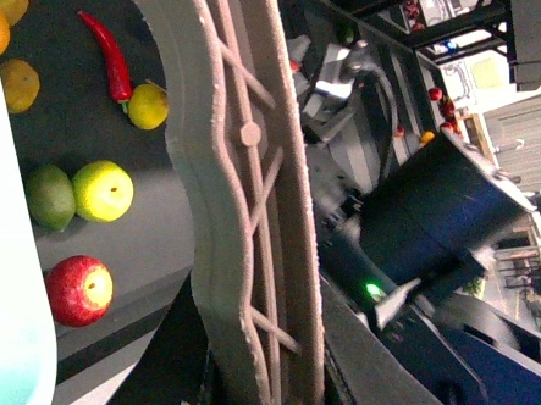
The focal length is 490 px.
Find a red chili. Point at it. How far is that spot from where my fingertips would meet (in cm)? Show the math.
Where the fingertips would meet: pixel (245, 256), depth ≈ 10.2 cm
Red chili: pixel (121, 90), depth ≈ 71.0 cm
Forward = object depth − fingertip depth = 71.0 − 10.2 = 60.8 cm
Right of the fingertips ≈ -12.8 cm
Down from the fingertips ≈ -11.3 cm
Straight-line distance = √(forward² + right² + down²) = √(60.8² + (-12.8)² + (-11.3)²) = 63.2 cm
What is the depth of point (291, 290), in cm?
7.0
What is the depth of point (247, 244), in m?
0.063
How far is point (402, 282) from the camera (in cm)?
25.4
